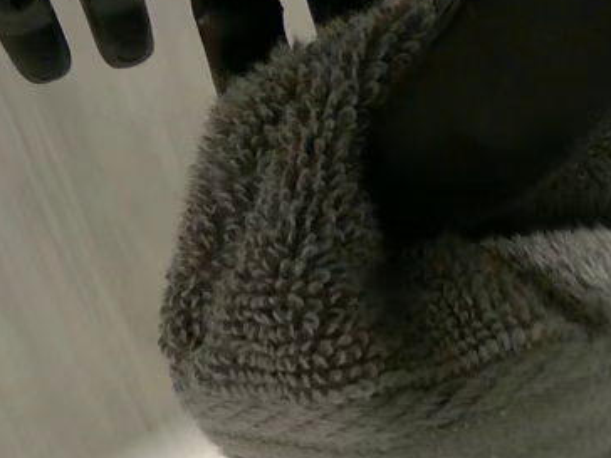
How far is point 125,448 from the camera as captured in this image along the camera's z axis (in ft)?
1.913

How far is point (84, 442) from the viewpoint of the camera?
566 mm

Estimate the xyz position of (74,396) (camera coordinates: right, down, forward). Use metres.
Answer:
(-0.198, 0.144, 0.564)

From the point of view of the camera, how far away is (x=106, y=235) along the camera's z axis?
58.6 centimetres

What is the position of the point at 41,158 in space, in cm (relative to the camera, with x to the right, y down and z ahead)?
(-22.3, -5.9, 56.3)

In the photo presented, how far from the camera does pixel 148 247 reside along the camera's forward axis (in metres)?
0.605

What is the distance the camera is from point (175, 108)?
0.626 metres

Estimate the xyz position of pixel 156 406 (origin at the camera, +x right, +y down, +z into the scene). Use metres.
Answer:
(-0.135, 0.163, 0.600)

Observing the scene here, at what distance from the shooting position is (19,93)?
0.558 metres

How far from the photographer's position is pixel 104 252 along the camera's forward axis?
23.02 inches

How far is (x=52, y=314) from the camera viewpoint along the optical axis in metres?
0.560

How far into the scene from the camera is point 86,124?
1.916ft
